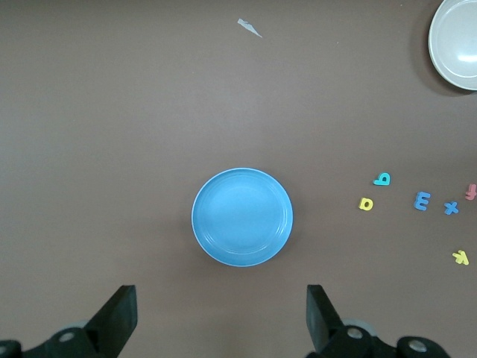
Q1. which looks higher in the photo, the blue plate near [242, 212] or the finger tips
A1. The blue plate near [242, 212].

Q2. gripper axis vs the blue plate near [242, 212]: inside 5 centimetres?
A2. Yes.

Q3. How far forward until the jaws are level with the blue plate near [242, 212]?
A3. 16.3 inches.

